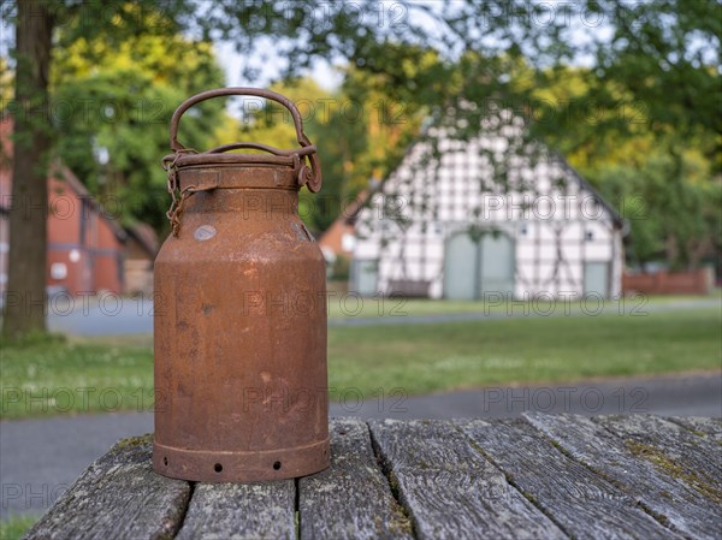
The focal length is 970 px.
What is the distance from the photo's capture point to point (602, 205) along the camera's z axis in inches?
1271

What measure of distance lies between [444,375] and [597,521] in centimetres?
771

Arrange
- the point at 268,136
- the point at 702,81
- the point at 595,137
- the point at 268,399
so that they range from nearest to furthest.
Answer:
1. the point at 268,399
2. the point at 702,81
3. the point at 595,137
4. the point at 268,136

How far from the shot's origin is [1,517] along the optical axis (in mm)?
4270

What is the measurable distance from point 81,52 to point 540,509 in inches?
492

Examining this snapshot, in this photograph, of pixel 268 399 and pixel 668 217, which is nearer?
pixel 268 399

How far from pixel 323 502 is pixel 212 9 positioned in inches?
421

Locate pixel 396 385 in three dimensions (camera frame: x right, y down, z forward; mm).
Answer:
(318, 1036, 8711)

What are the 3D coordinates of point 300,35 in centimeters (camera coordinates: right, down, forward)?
(-76, -293, 1211)

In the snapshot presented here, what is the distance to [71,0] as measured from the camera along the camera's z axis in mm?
12492

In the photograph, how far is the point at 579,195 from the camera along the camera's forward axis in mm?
32312

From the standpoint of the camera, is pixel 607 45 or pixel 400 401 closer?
pixel 400 401

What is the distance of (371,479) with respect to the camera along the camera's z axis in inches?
81.4

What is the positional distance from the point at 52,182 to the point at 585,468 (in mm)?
25211

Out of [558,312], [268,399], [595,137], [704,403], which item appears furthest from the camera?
[558,312]

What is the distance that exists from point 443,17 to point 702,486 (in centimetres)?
1083

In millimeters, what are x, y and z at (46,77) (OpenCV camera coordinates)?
(-4001, -2448, 12352)

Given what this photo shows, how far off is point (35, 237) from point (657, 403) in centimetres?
829

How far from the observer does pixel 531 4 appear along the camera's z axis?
11602mm

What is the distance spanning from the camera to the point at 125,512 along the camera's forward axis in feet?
5.90

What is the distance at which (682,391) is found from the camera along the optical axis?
856 cm

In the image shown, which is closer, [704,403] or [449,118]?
[704,403]

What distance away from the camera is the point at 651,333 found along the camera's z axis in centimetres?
1559
